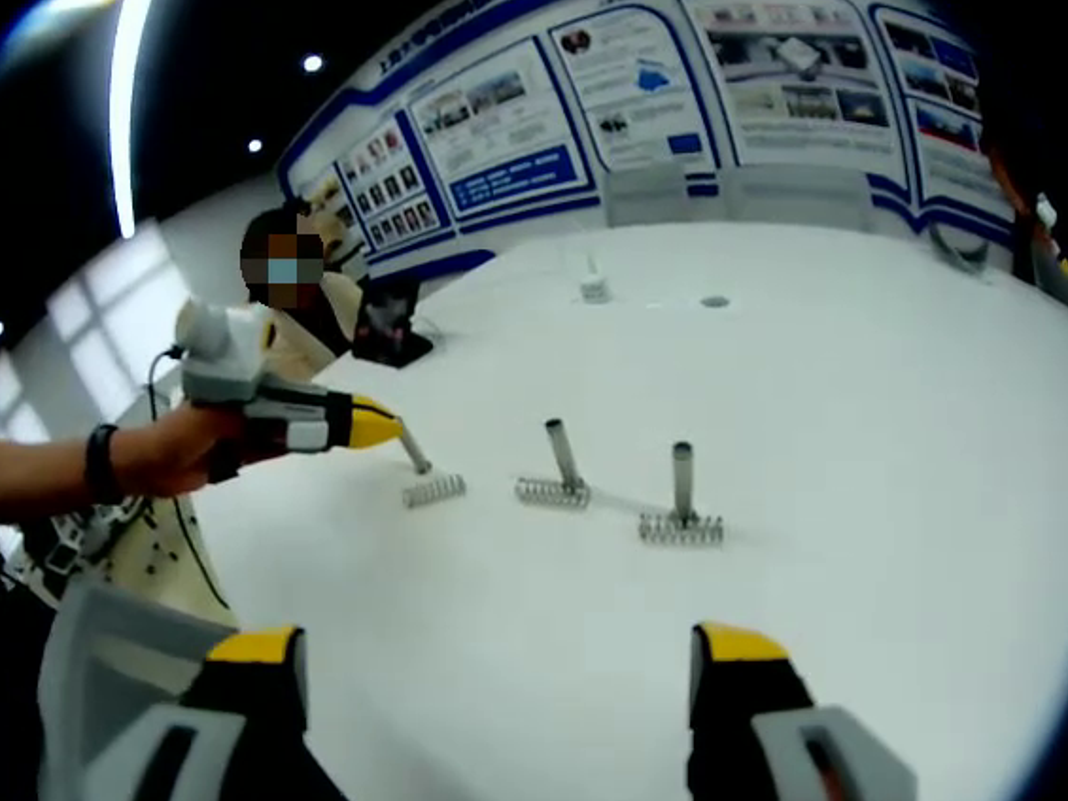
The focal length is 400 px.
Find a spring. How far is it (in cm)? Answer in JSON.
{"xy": [541, 492], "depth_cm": 27.9}
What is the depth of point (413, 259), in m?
3.202
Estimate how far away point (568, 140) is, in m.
1.749
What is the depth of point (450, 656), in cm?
20.3
